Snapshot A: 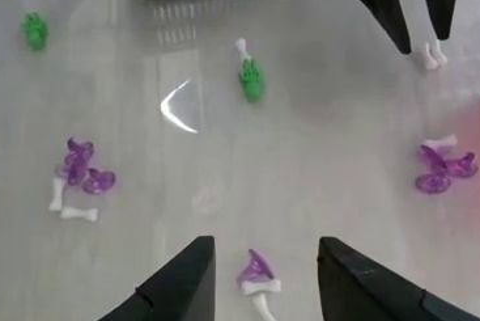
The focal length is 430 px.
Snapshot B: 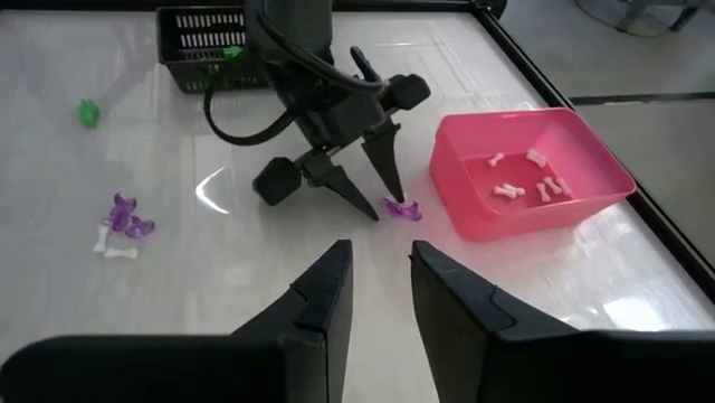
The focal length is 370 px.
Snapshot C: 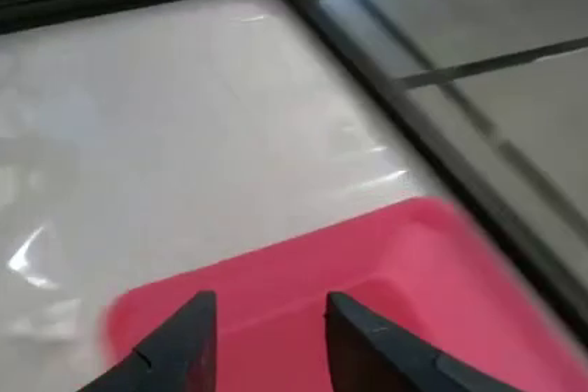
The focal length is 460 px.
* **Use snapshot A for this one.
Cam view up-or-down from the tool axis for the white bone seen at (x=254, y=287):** down
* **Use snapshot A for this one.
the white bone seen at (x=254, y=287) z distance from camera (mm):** 268
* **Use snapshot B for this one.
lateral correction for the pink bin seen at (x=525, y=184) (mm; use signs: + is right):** +192
